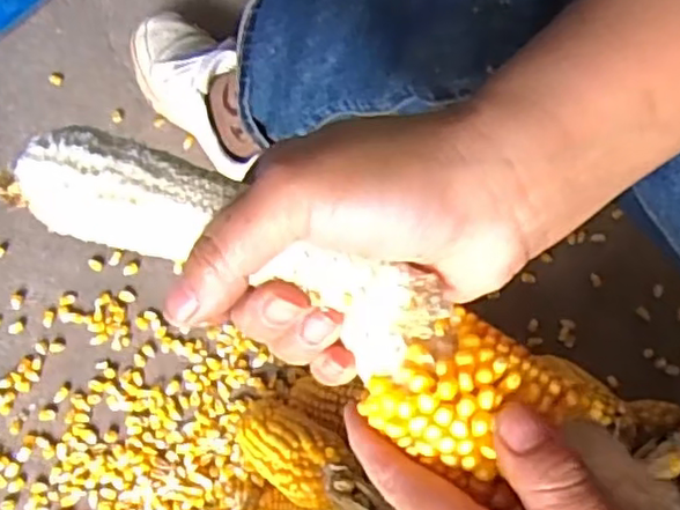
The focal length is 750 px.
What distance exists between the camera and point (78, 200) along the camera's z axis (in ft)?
0.777

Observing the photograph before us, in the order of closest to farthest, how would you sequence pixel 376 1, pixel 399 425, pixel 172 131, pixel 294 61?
pixel 399 425, pixel 376 1, pixel 294 61, pixel 172 131

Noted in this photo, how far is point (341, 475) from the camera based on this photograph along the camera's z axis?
479 millimetres

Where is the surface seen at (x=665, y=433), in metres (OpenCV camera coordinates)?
(0.210, 0.116, 0.497)

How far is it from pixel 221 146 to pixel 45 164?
0.418m

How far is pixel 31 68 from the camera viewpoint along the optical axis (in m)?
0.756

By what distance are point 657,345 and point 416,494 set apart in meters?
0.521

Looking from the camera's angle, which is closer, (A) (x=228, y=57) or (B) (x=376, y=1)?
(B) (x=376, y=1)

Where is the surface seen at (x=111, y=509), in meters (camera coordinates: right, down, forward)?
(-0.183, 0.204, 0.583)

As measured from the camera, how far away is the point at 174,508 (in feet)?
1.913

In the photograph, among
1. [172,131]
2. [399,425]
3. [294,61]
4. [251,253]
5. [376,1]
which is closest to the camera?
[251,253]

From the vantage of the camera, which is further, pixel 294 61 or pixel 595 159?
pixel 294 61

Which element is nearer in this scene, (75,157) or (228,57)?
(75,157)

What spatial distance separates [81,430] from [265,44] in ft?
1.128

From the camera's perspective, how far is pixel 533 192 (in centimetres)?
22.7

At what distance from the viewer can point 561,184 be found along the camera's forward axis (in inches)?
9.08

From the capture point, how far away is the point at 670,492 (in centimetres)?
24.3

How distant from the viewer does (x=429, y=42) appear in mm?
399

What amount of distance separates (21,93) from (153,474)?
0.408 metres

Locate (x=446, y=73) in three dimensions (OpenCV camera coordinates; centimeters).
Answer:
(5.7, -9.7, 41.5)

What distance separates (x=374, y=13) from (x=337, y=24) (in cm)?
2.7

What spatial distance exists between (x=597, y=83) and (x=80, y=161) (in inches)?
6.30

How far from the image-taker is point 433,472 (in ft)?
0.782
